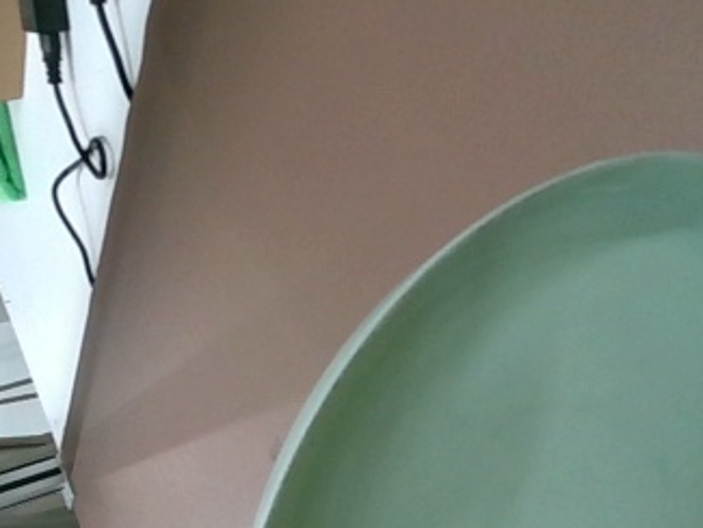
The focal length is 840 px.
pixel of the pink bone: No pink bone in view
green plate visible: True
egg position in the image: Can't see any egg
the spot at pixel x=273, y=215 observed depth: 446 mm
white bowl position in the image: Not visible
